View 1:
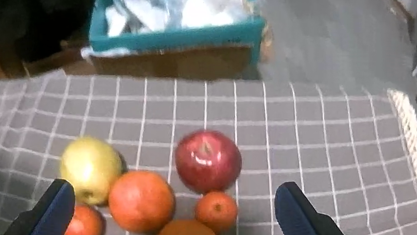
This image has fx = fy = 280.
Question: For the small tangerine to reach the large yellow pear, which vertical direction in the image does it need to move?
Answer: up

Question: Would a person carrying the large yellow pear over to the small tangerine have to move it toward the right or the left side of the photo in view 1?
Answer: right

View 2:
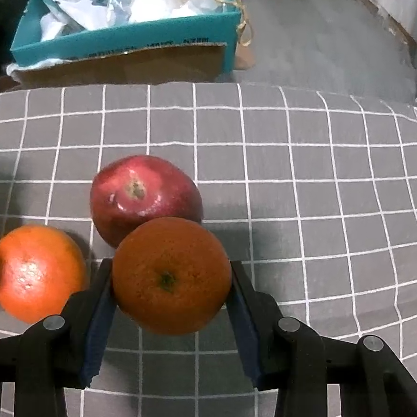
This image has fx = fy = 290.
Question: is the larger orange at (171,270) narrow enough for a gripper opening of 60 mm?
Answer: yes

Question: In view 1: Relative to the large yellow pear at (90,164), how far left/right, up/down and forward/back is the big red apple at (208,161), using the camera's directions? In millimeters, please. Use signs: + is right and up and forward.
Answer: 118, 4, 2

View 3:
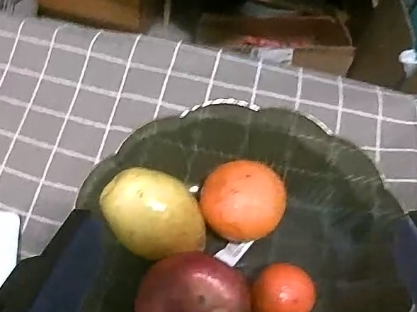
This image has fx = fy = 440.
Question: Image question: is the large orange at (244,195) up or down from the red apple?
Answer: up

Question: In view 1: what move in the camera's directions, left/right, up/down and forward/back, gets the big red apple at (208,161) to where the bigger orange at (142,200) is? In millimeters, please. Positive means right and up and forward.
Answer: -65, -35, -18

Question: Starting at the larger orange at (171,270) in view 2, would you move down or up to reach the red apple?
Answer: up

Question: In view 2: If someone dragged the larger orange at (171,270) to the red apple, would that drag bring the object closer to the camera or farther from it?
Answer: farther

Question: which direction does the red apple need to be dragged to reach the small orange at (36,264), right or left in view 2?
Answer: left

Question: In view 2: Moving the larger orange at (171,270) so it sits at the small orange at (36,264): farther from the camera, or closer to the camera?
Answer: farther

